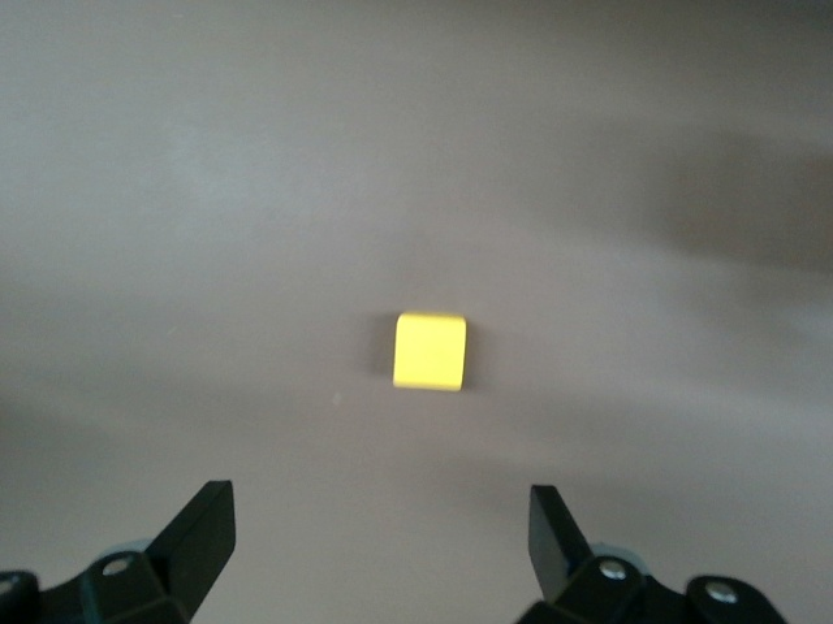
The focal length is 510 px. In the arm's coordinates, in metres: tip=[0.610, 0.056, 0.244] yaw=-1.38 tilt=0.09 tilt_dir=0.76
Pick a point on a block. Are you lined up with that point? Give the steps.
Block: pixel (430, 351)
Spot straight below the gripper: (416, 385)
Error right in the picture ≈ 0.010 m
Error up in the picture ≈ 0.025 m
Picture right, in the arm's axes = (cos(yaw), sin(yaw)) = (cos(-1.38), sin(-1.38)) = (0.190, -0.982)
Picture up, in the arm's axes = (-sin(yaw), cos(yaw)) = (0.982, 0.190)
Move = error right · picture right + error up · picture up = 0.010 · (0.190, -0.982) + 0.025 · (0.982, 0.190) = (0.026, -0.005) m
Goal = tip + move = (0.610, 0.056) + (0.026, -0.005) = (0.636, 0.051) m
Length of the move = √(0.026² + (-0.005)²) = 0.026 m
Lined up (within 0.02 m)? 0.026 ≥ 0.02, so no
